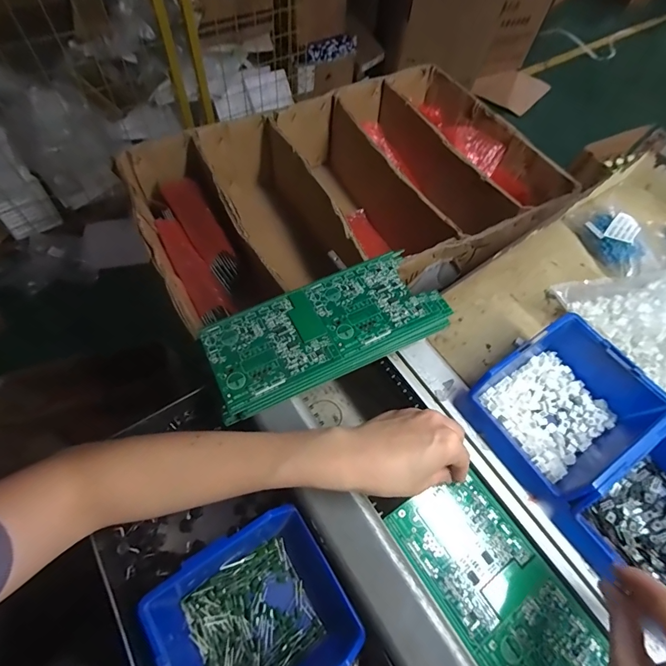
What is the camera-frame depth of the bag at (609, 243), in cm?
47.7
